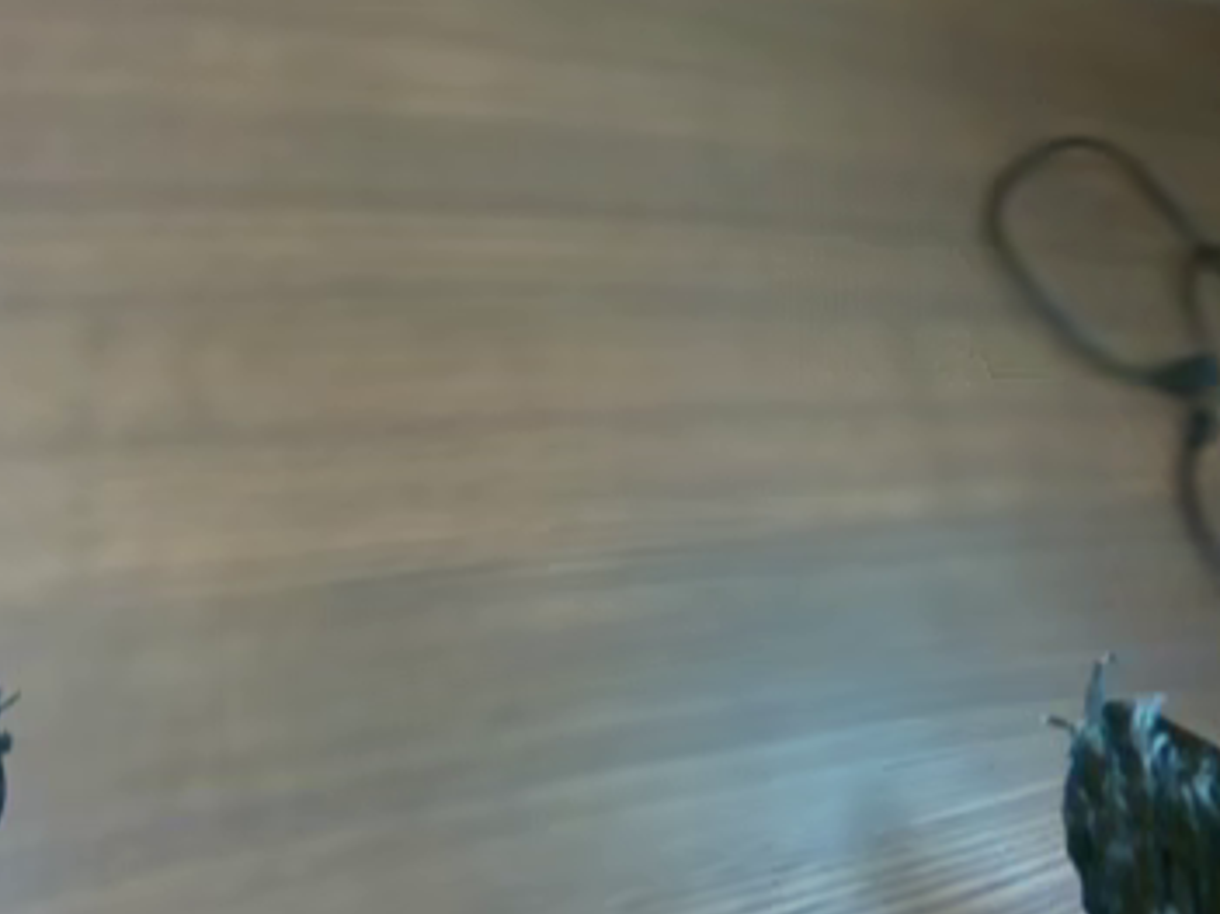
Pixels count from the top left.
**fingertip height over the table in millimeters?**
274 mm

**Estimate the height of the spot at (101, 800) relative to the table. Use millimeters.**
0 mm

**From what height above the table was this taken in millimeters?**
366 mm

